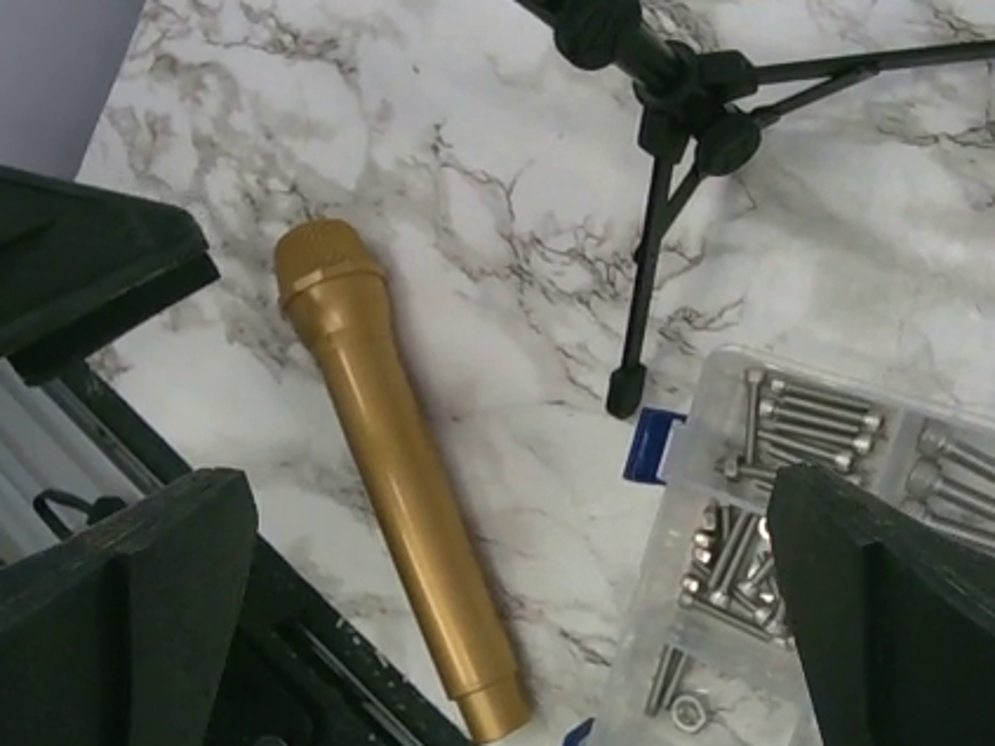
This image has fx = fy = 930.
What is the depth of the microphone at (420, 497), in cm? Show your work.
Real size ≈ 22.9 cm
Edge pixels: (303, 224), (519, 725)
Size in the image = √((519 − 303)² + (725 − 224)²) = 546 px
Depth = focal length × real size ÷ size in the image = 930 × 22.9 ÷ 546 = 39.0 cm
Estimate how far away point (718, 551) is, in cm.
33.6
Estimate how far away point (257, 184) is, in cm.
48.3
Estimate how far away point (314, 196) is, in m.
0.462
